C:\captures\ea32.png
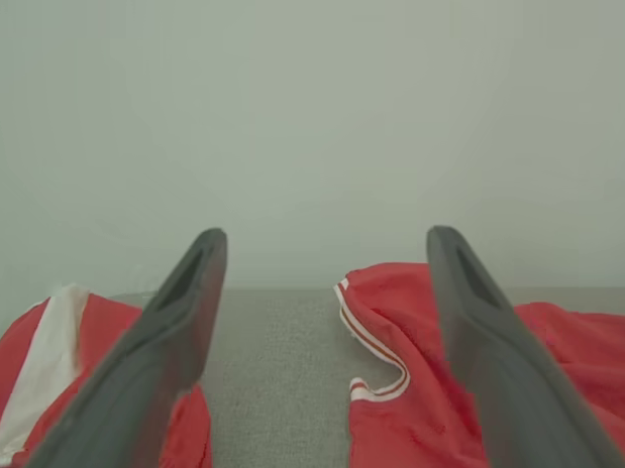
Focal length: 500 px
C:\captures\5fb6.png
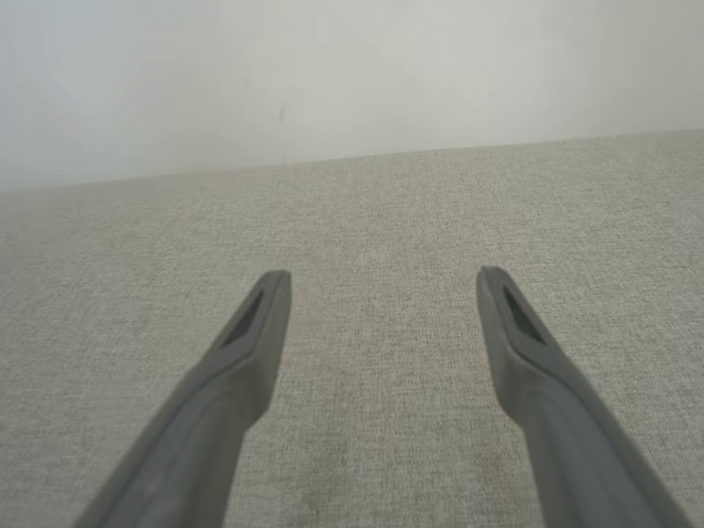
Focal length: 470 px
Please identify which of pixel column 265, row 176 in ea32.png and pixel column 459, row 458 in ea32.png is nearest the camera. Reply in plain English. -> Pixel column 459, row 458 in ea32.png is the nearer one.
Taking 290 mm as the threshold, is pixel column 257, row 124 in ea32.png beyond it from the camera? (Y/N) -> Y
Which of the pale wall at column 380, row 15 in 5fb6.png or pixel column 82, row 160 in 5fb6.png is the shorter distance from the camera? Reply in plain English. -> The pale wall at column 380, row 15 in 5fb6.png is closest.
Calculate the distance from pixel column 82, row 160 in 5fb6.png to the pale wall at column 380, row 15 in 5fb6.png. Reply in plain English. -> ~384 mm
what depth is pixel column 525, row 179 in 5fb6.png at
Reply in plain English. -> About 296 mm.
